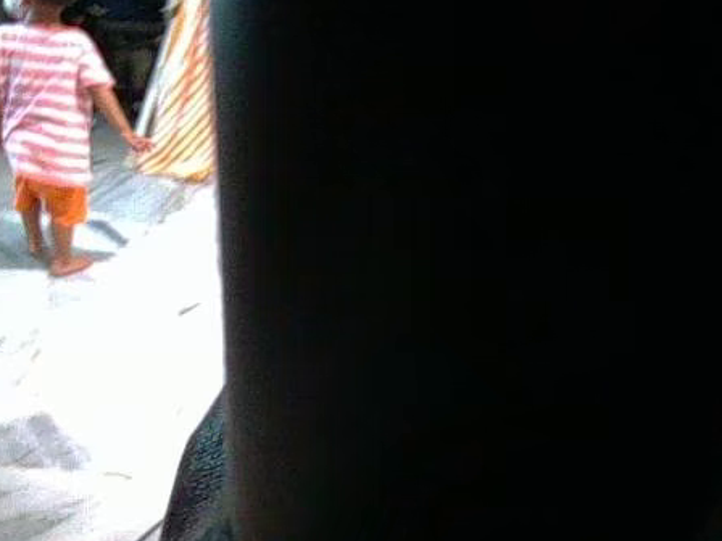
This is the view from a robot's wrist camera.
Which would the camera see as farther away: pixel x=89, y=419 or pixel x=390, y=107? Answer: pixel x=89, y=419
How far from the camera would you say pixel x=58, y=479 is (metres)? Answer: 1.069
Camera distance of pixel x=319, y=533 (metres)? Answer: 0.067
the depth at pixel x=327, y=284 (metres)? Answer: 0.063
How far away from the viewer does pixel x=387, y=340 sit (metres)? Answer: 0.063
what is distance of pixel x=318, y=421 to the camera
[metres] Answer: 0.066
